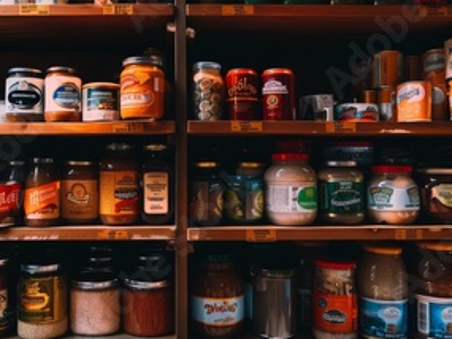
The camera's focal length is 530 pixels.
The camera sees pixel (3, 197) at a depth of 98.9 cm.
The distance from the camera to the jar with white lid at pixel (291, 190) comes out to 100.7 cm.
The range from the camera to the spice jar at pixel (95, 304) is 103.3 cm.
The distance from the camera to the amber jar at pixel (119, 186) is 101.6 cm.
The distance from the camera to pixel (91, 190) comes out to 103.5 cm.
Judging by eye, pixel (80, 176) is 103.3 cm from the camera.
In the real scene, the jar with white lid at pixel (291, 190) and the spice jar at pixel (95, 304) are separated by 43.7 cm, point to point.
The distance separating pixel (80, 176) and the amber jar at pixel (119, 186) is roughly 8.3 cm.
